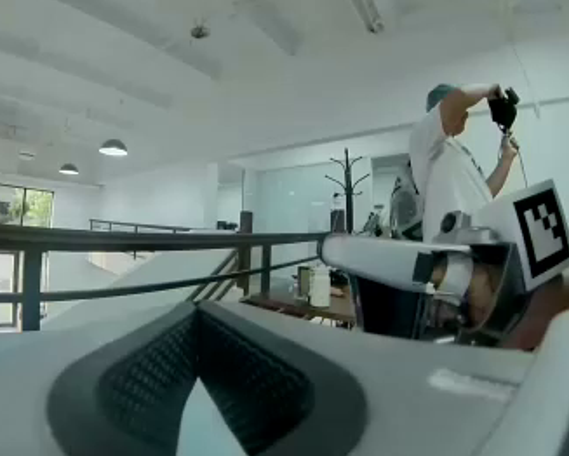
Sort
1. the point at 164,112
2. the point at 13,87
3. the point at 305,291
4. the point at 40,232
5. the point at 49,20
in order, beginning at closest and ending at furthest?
the point at 40,232, the point at 305,291, the point at 49,20, the point at 13,87, the point at 164,112

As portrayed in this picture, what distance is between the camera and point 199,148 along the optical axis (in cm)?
420.1

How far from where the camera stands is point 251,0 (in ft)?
7.46

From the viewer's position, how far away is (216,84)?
12.946ft

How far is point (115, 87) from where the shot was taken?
10.663 ft

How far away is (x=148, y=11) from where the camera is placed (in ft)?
6.97

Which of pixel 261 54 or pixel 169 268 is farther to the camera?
pixel 261 54

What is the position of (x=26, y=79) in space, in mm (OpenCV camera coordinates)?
(-4007, -2332, 2379)

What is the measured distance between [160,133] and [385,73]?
4064 mm

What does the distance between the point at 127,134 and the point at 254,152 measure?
3414 millimetres

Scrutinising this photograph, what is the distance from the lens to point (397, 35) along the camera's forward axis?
2.76m

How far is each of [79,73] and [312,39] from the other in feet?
11.71

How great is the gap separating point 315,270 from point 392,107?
8.414 feet

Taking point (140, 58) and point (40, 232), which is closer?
point (40, 232)

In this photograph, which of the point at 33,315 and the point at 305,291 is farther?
the point at 305,291

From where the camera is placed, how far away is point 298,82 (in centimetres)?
338.0

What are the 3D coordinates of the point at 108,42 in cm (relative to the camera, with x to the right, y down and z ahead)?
(-222.5, -250.9, 240.5)

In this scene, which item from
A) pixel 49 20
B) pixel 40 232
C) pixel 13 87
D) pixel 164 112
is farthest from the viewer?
pixel 164 112

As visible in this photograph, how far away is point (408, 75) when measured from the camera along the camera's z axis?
2.79 meters

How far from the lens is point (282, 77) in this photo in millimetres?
3455

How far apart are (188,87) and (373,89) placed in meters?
3.01

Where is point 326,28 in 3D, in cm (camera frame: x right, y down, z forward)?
(72.7, -252.5, 296.8)

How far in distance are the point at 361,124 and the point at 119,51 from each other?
346.4cm
